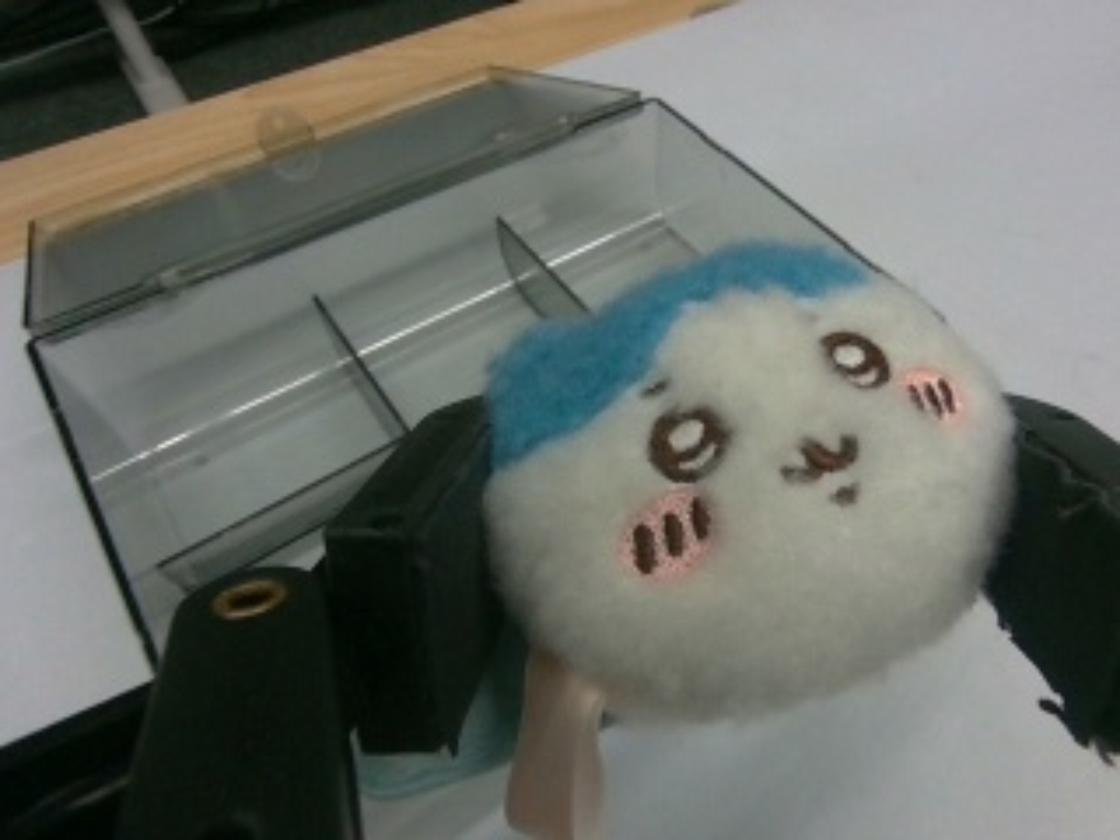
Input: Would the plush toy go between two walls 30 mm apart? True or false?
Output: false
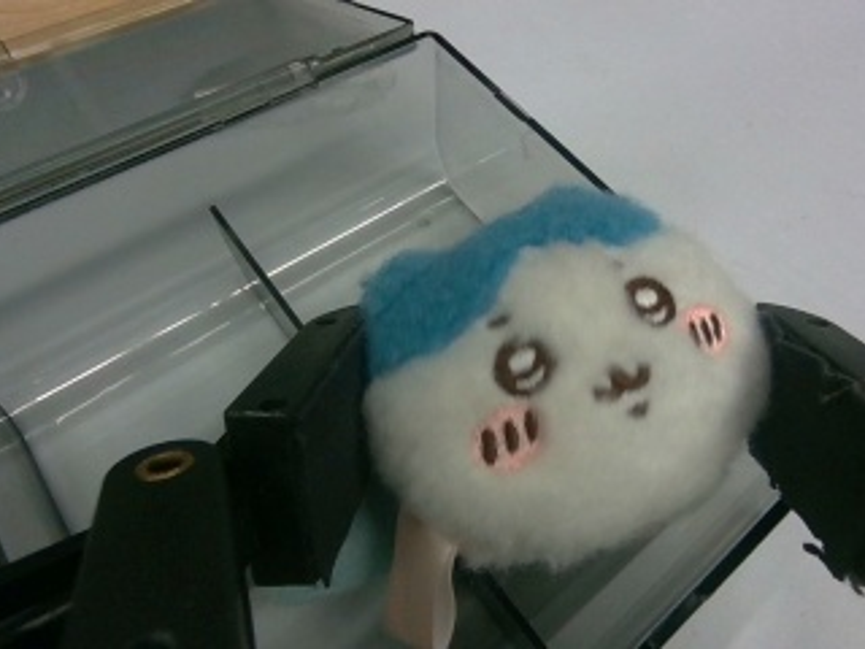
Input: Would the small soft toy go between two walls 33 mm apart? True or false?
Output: false
